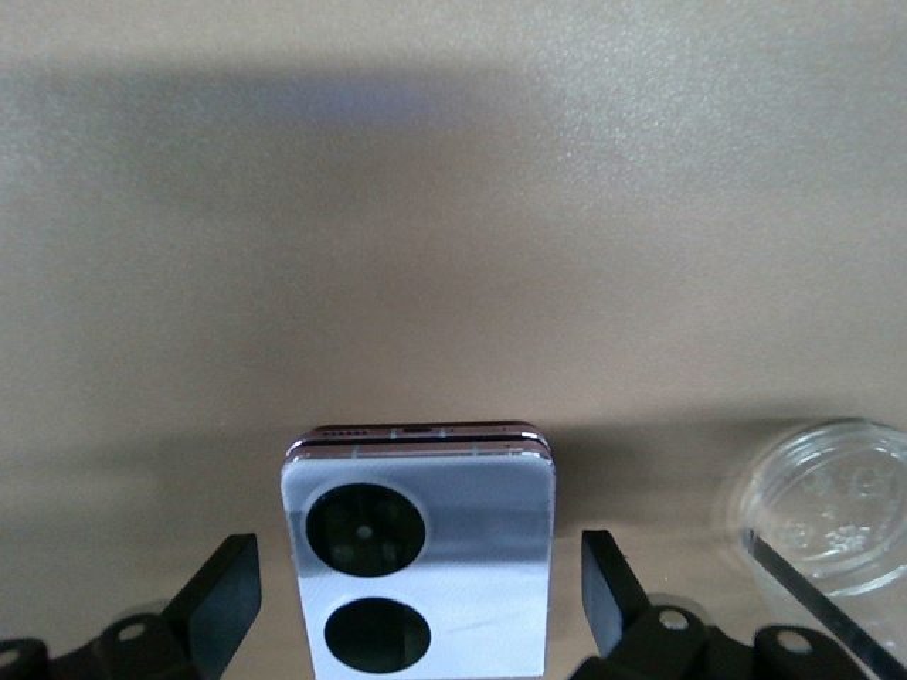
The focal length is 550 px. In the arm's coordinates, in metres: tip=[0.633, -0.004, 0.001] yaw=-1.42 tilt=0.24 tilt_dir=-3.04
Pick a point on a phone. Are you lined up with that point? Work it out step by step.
Phone: at (420, 523)
Going straight down, the gripper lands at: (420, 541)
Error right in the picture ≈ 0.001 m
Error up in the picture ≈ 0.014 m
Picture right, in the arm's axes = (cos(yaw), sin(yaw)) = (cos(-1.42), sin(-1.42)) = (0.150, -0.989)
Picture up, in the arm's axes = (-sin(yaw), cos(yaw)) = (0.989, 0.150)
Move = error right · picture right + error up · picture up = 0.001 · (0.150, -0.989) + 0.014 · (0.989, 0.150) = (0.014, 0.001) m
Goal = tip + move = (0.633, -0.004) + (0.014, 0.001) = (0.647, -0.003) m
Distance to move = √(0.014² + 0.001²) = 0.014 m
Lined up (within 0.02 m)? 0.014 < 0.02, so yes
